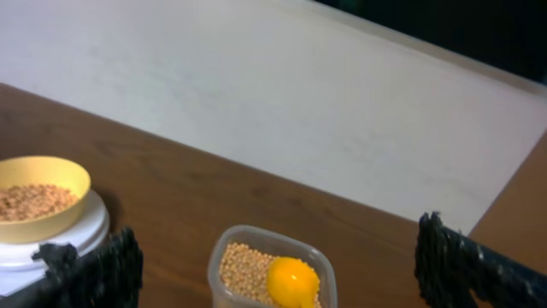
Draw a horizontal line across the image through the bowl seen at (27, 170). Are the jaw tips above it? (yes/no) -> No
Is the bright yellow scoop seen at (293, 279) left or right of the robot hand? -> right
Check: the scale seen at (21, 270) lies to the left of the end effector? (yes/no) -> Yes
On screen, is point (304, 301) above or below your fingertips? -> Below
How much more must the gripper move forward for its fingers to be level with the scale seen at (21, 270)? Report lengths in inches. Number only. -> 5.6
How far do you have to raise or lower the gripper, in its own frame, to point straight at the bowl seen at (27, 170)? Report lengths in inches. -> down: 3.8
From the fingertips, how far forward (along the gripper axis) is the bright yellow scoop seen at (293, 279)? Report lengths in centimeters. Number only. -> 17.2
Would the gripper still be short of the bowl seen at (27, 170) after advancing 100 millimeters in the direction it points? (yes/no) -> Yes
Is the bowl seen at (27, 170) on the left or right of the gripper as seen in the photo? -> left
